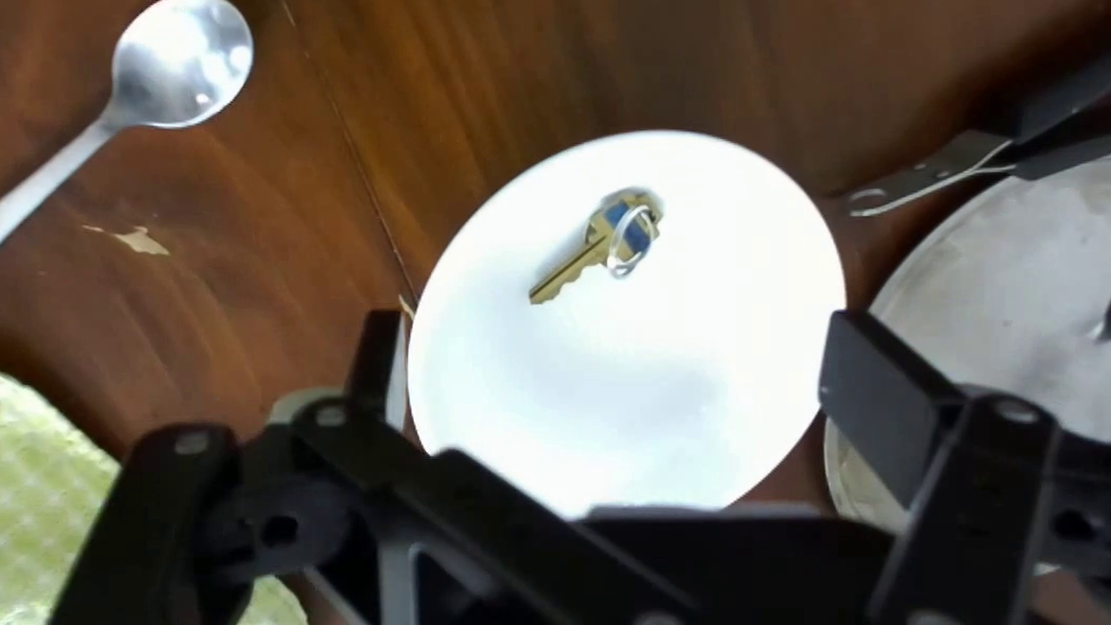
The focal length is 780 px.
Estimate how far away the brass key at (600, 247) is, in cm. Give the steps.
True size ≈ 4.9 cm
Endpoints: (530, 297), (657, 207)
Size in the image = √((657 - 530)² + (297 - 207)²) = 156 px
Depth = focal length × true size / size in the image = 780 × 4.9 / 156 = 24.5 cm
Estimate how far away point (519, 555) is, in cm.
8.0
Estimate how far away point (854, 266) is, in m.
0.28
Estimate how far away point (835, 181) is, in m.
0.26
